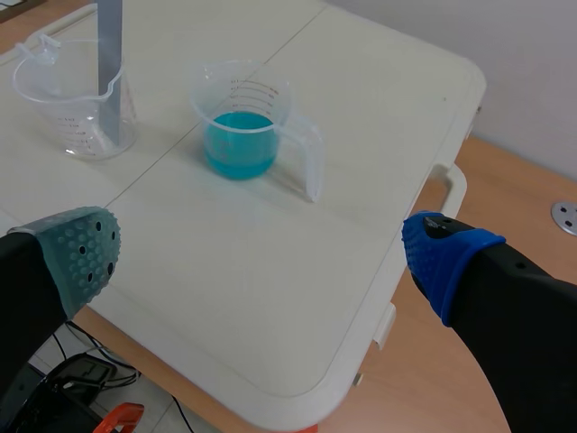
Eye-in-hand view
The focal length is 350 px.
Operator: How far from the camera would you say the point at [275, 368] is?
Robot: ~27.3 centimetres
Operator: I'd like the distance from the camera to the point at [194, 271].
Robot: ~31.0 centimetres
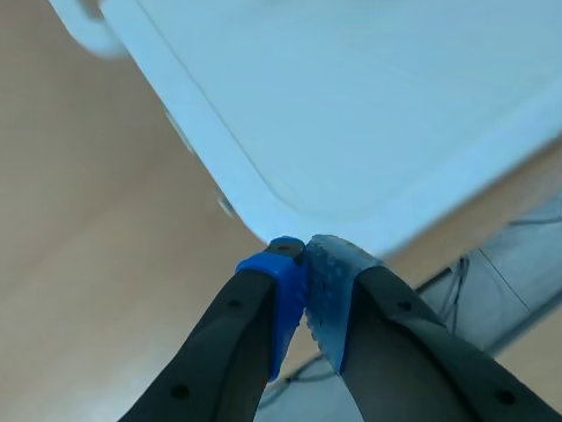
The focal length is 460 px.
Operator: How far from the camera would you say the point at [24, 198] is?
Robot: ~53.2 centimetres
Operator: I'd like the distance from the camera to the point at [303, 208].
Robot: ~21.8 centimetres
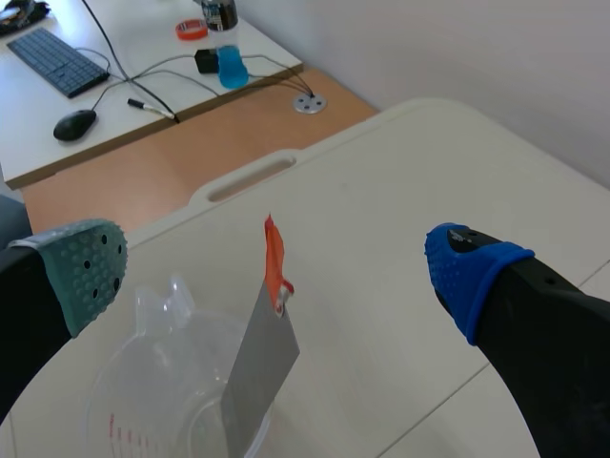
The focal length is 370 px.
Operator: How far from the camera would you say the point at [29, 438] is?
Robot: ~24.9 centimetres
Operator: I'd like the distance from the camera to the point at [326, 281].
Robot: ~30.9 centimetres
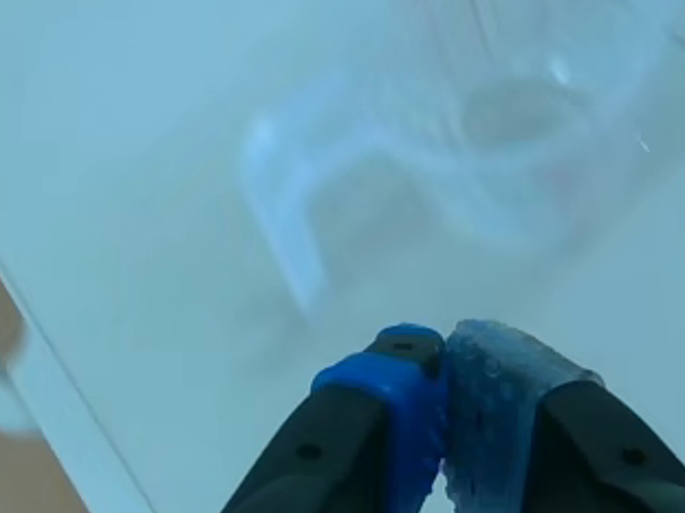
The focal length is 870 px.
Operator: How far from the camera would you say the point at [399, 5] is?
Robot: ~35.1 centimetres
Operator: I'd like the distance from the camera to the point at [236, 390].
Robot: ~30.7 centimetres
